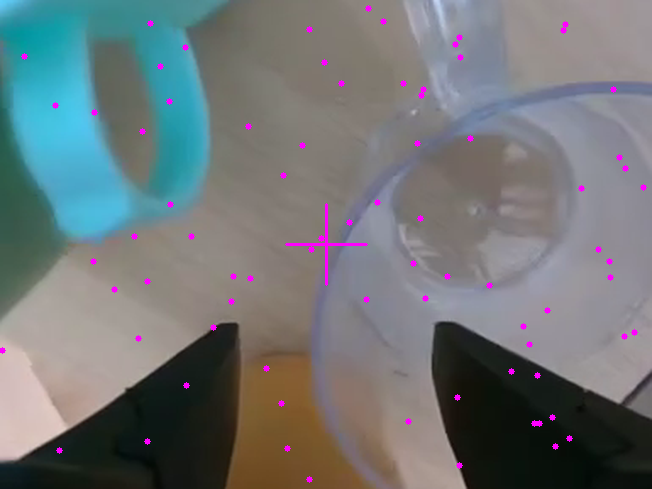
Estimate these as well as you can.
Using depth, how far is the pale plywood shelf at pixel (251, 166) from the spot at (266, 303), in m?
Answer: approximately 0.046 meters
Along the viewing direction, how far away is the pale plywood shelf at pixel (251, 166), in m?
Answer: approximately 0.165 meters
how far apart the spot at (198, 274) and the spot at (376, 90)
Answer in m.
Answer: approximately 0.081 meters
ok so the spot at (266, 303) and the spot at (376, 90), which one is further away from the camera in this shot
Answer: the spot at (266, 303)
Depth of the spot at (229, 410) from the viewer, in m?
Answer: approximately 0.090 meters
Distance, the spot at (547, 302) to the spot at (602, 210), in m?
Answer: approximately 0.032 meters
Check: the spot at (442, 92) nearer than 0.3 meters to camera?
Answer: yes
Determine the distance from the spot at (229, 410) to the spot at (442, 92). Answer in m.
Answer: approximately 0.108 meters
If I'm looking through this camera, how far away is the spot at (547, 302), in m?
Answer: approximately 0.176 meters
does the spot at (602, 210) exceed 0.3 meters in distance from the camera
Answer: no
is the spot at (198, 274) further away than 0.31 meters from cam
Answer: no
